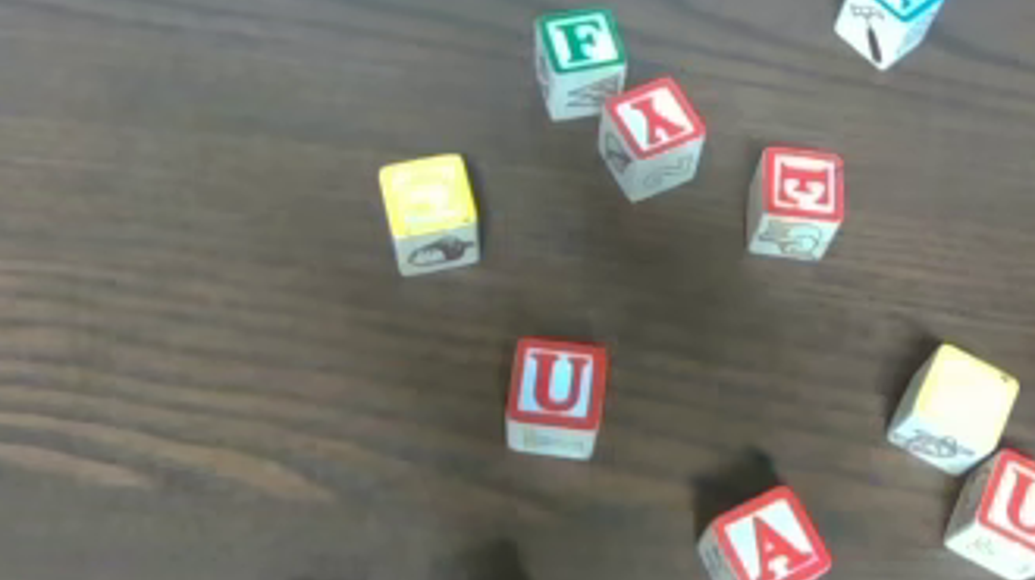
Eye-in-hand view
Query: Can you confirm whether the plain cube near (948,421) is wider than 1.6 cm?
Result: yep
Query: What vertical direction in the picture is the baseball-face cube near (650,136) from the plain cube near (948,421), up or down?
Result: up
Query: For the block near (760,543) to reach the baseball-face cube near (650,136), which vertical direction in the image does it need to move?
Result: up
